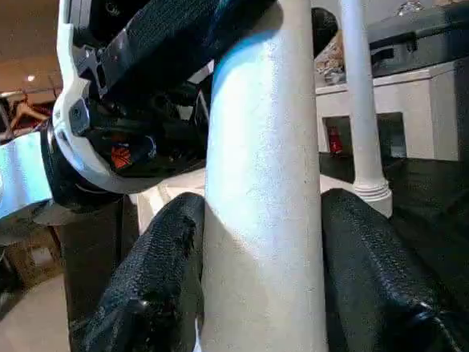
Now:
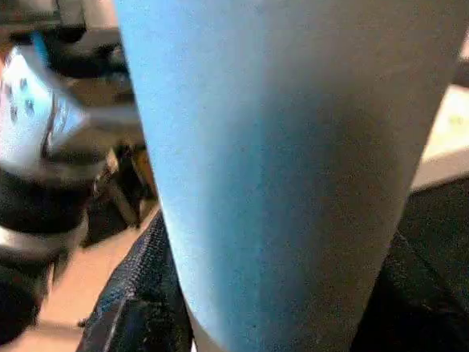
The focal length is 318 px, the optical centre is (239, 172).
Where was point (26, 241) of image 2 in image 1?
out of view
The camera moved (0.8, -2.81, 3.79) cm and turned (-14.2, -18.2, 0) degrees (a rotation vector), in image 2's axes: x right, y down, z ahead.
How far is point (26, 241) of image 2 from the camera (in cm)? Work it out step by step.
Same point in image 1: out of view, so can't triangulate
Depth ≈ 21.8 cm
